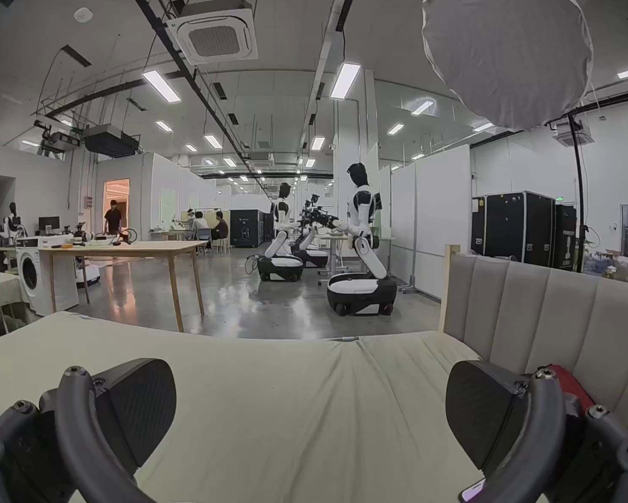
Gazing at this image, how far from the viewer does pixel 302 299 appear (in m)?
2.956

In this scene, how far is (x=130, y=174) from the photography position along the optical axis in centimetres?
558.3

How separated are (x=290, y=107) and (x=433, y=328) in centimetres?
790.3

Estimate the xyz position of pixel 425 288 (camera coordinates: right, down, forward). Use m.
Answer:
(1.431, 0.473, 2.872)

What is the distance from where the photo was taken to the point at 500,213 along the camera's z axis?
314.1 cm

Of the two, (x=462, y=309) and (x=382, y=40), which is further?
(x=382, y=40)

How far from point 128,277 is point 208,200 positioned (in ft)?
15.726

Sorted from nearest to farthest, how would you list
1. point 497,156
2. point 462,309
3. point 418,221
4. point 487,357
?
1. point 487,357
2. point 462,309
3. point 418,221
4. point 497,156

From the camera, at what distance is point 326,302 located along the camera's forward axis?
2832 mm

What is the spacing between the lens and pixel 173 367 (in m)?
0.640

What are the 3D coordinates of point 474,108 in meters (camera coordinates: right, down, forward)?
(0.753, -0.663, 0.834)

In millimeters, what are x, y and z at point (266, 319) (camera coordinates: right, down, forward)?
(-468, 677, 2309)

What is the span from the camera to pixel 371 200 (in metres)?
2.215

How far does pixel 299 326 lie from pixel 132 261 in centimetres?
566.0

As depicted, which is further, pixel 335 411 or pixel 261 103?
pixel 261 103

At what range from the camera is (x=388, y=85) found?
19.104ft

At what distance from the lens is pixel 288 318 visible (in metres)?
2.350

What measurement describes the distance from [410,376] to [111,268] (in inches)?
240.82

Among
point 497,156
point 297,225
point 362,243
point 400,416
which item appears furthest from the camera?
point 497,156

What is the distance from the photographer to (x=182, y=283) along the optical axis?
3.633m

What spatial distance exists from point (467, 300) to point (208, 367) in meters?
0.930

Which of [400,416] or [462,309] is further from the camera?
[462,309]

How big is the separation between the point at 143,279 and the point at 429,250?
462.3 centimetres
